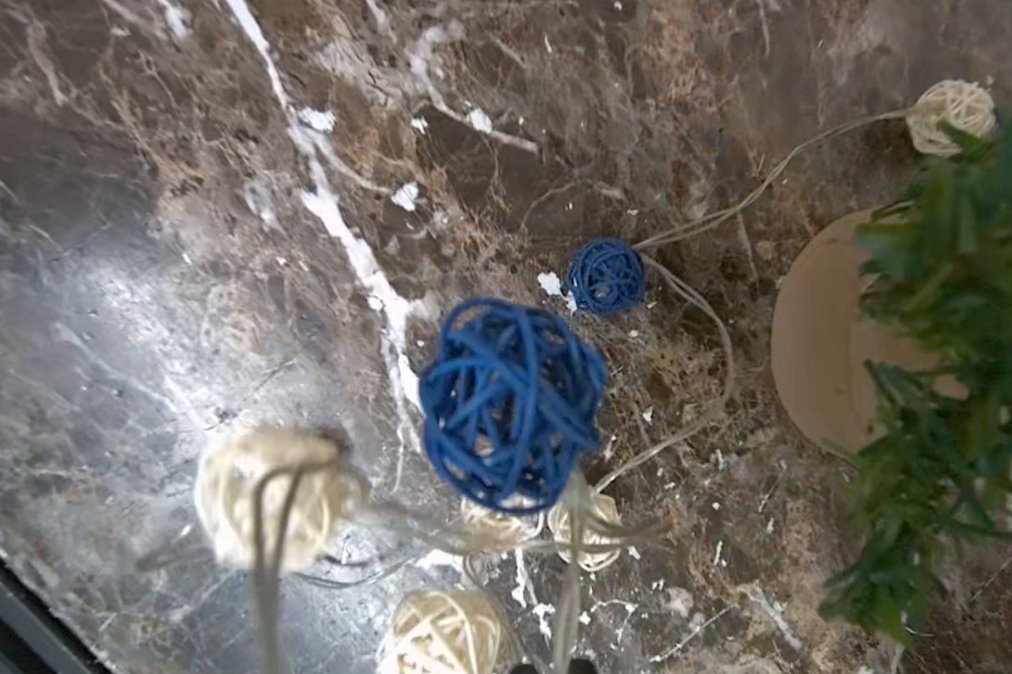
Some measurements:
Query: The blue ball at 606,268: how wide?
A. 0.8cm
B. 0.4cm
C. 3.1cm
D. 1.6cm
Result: C. 3.1cm
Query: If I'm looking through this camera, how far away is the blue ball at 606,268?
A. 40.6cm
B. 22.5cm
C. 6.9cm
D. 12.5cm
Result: B. 22.5cm
